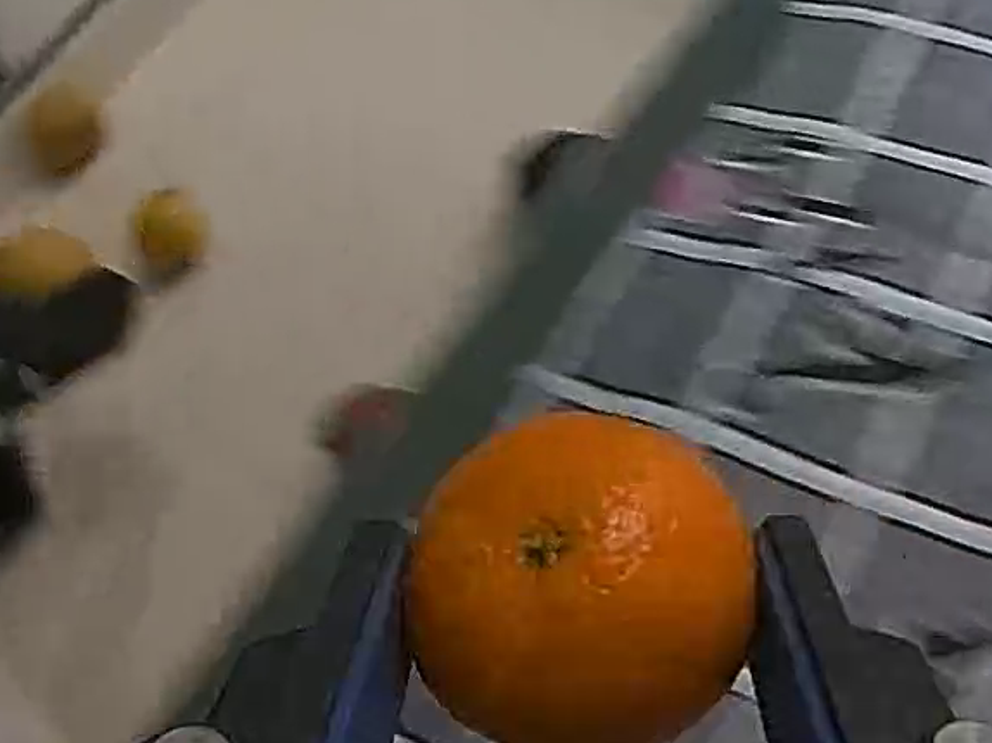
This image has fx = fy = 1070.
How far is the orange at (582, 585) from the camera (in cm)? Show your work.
Actual span: about 3.5 cm
Opposite edges: (406, 585), (754, 585)
Apparent span = 754 - 406 = 348 px
Distance from the camera = focal length * actual span / apparent span = 1070 * 3.5 / 348 = 10.8 cm
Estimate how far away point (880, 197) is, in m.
0.238
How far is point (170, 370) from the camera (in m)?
0.262
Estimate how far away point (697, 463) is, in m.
0.111
